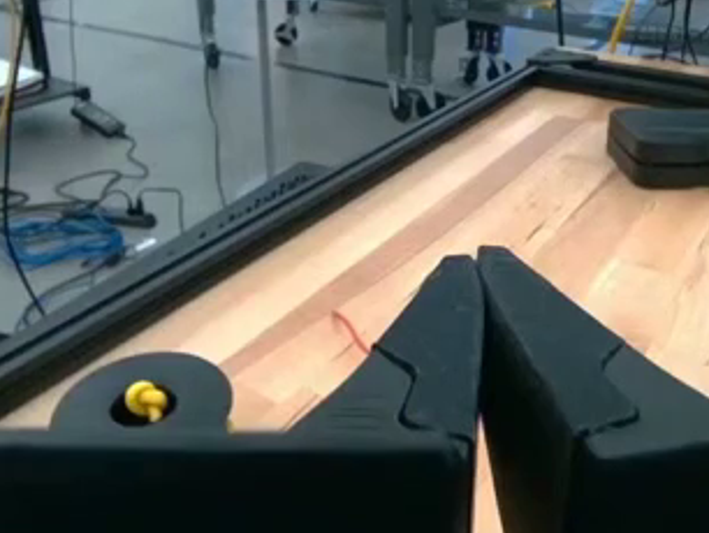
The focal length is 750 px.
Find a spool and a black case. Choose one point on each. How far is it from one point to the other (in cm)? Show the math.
Spool: at (91, 409), depth ≈ 28.6 cm
Black case: at (677, 149), depth ≈ 55.5 cm
Difference in the image plane ≈ 33.7 cm
Depth difference = 55.5 − 28.6 = 26.9 cm
Distance = √(difference in the image plane² + depth difference²) = √(33.7² + 26.9²) = 43.1 cm
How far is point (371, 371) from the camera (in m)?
0.068
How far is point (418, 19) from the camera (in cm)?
285.1
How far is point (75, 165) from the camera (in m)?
2.452
